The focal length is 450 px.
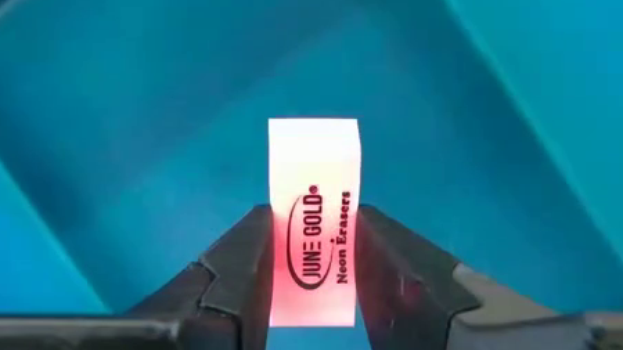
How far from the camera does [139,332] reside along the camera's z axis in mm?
35

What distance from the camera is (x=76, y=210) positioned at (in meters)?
0.165

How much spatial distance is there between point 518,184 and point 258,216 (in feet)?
0.347

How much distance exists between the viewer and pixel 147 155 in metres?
0.161

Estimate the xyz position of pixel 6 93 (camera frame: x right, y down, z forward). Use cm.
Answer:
(-11.5, -3.1, 15.9)

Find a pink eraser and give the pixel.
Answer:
[313, 223]

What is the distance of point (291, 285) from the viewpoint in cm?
10.3

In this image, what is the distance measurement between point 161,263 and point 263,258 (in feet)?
0.335

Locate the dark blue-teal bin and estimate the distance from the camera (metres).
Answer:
[111,62], 0.157 metres

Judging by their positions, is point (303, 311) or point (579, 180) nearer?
point (303, 311)

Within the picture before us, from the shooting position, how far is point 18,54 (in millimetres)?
157

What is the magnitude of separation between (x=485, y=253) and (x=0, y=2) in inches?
7.77

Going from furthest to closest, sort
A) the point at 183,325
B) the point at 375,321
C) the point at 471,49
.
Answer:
the point at 471,49, the point at 375,321, the point at 183,325

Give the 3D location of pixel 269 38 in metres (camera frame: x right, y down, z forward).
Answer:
(-0.015, -0.048, 0.155)

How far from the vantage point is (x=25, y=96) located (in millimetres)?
159

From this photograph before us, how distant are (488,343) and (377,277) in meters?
0.034

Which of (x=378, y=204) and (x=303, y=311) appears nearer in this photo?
(x=303, y=311)

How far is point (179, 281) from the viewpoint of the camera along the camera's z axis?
6.8 cm

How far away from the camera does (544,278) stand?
0.546 feet
